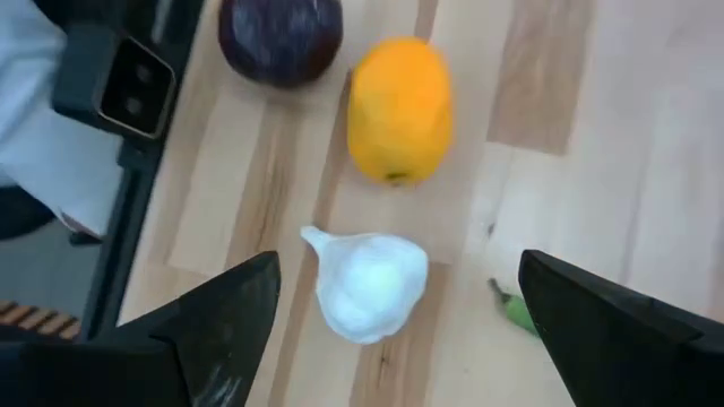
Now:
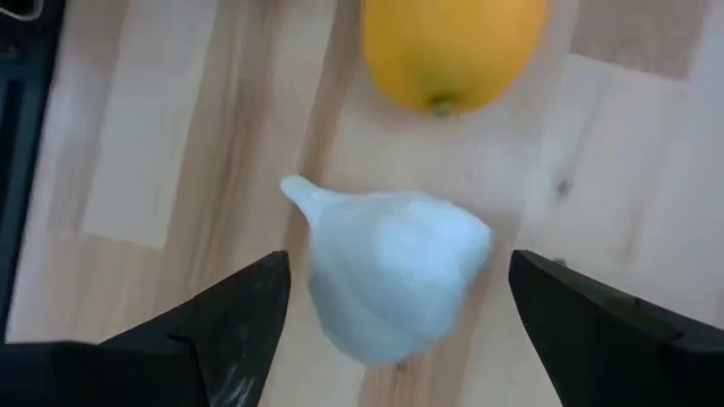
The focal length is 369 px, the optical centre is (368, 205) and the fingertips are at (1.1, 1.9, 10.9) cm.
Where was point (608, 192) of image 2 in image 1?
[521, 231]
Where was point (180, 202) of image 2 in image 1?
[233, 245]
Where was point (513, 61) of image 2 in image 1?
[433, 154]
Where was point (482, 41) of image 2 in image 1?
[411, 146]
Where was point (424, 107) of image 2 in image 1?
[385, 181]
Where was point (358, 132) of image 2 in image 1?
[350, 197]
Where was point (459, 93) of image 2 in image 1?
[404, 173]
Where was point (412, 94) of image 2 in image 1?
[378, 173]
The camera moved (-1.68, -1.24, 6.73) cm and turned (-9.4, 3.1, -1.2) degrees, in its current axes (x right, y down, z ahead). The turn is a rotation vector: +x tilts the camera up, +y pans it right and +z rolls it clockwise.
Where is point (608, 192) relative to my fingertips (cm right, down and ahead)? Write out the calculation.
Match in image 1: (521, 231)
Lens distortion: small
Corrected for the turn = (521, 231) rotated by (9.4, -3.1, 1.2) degrees = (498, 173)
Shift in x = 498 - 608 = -110 px
Pixels from centre = 498 - 368 = 130 px
Depth = (focal length · move right - pixels from centre · move ahead) / shift = (369 · (-1.68) - 130 · 6.73) / (-110) = (-619.92 - 874.9) / (-110) = -1494.82 / (-110) = 13.6 cm
Right of the camera = (x - centre x) · depth / focal length = (608 - 368) · 13.6 / 369 = 8.8 cm
Down from the camera = (y - centre y) · depth / focal length = (192 - 205) · 13.6 / 369 = -0.5 cm
Offset = (right, down, depth) - fingertips = (8.8, -0.5, 13.6) - (1.1, 1.9, 10.9) = (7.7, -2.4, 2.7) cm
Would the fingertips close on that exact spot? no
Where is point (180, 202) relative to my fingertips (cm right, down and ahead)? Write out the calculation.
Match in image 1: (233, 245)
Lens distortion: small
Corrected for the turn = (233, 245) rotated by (9.4, -3.1, 1.2) degrees = (210, 181)
Shift in x = 210 - 180 = 30 px
Pixels from centre = 210 - 368 = -158 px
Depth = (focal length · move right - pixels from centre · move ahead) / shift = (369 · (-1.68) - (-158) · 6.73) / 30 = (-619.92 - (-1063.34)) / 30 = 443.42 / 30 = 14.8 cm
Right of the camera = (x - centre x) · depth / focal length = (180 - 368) · 14.8 / 369 = -7.5 cm
Down from the camera = (y - centre y) · depth / focal length = (202 - 205) · 14.8 / 369 = -0.1 cm
Offset = (right, down, depth) - fingertips = (-7.5, -0.1, 14.8) - (1.1, 1.9, 10.9) = (-8.6, -2.0, 3.9) cm
Would the fingertips close on that exact spot? no
